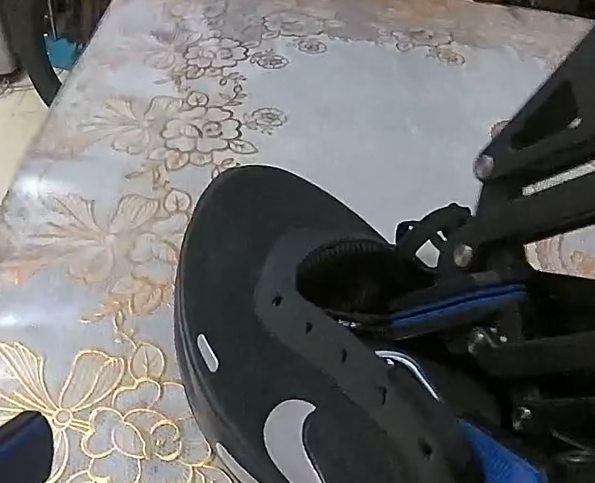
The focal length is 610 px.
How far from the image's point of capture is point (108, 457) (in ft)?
0.787

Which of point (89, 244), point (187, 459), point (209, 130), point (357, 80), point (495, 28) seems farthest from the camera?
point (495, 28)

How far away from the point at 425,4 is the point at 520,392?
530 millimetres

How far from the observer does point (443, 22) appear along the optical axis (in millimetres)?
569

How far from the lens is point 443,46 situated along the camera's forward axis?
53.0cm

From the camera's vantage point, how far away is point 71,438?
0.804 ft

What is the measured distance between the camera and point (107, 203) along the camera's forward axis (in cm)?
35.5

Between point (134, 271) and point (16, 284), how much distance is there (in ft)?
0.215

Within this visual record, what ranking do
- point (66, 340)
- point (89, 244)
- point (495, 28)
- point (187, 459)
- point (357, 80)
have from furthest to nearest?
point (495, 28)
point (357, 80)
point (89, 244)
point (66, 340)
point (187, 459)

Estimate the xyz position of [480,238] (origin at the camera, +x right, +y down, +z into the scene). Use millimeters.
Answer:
(56, -1, 182)

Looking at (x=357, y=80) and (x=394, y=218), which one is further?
(x=357, y=80)

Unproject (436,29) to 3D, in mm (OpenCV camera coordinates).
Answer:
(136, -204, 557)

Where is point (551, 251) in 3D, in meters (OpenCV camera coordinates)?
(0.153, 0.005, 0.346)

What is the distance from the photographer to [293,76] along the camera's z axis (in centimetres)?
47.2

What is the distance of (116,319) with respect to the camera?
293 mm

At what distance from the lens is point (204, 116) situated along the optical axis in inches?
16.73

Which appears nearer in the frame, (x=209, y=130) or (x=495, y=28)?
(x=209, y=130)

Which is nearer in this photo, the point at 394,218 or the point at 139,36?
the point at 394,218

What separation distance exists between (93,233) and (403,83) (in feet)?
0.890

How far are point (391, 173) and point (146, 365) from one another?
200 millimetres

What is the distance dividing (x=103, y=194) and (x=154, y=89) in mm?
124

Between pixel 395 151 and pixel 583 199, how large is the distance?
255mm

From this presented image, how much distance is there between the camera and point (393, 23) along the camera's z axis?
55.8 cm
